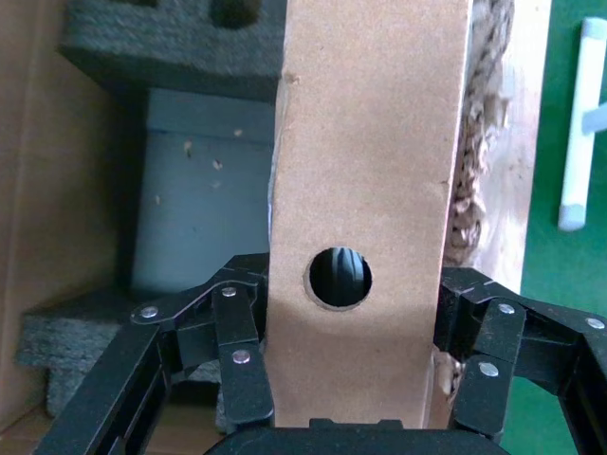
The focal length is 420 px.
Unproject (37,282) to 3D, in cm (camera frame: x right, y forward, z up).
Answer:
(-22.1, 34.4, -4.5)

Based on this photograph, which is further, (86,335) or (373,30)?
(86,335)

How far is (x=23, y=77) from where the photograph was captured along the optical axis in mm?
308

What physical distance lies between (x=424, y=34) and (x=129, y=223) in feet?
1.285

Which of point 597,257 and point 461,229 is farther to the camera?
point 597,257

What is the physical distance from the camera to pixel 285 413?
0.125 m

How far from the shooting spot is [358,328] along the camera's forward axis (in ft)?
0.395

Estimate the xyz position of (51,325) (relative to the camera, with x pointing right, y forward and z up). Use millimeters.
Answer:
(-199, 327, -78)

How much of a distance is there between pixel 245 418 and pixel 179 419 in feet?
1.100

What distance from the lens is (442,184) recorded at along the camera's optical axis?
4.49 inches

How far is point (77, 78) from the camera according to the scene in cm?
37.3

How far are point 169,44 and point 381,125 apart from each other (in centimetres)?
27.9

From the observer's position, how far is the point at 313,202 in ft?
0.385

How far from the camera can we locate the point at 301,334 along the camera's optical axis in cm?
12.2

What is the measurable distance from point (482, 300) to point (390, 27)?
0.258 ft

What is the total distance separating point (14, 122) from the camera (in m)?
0.304

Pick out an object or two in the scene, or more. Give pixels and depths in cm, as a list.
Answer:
- box (360, 191): 11.6 cm
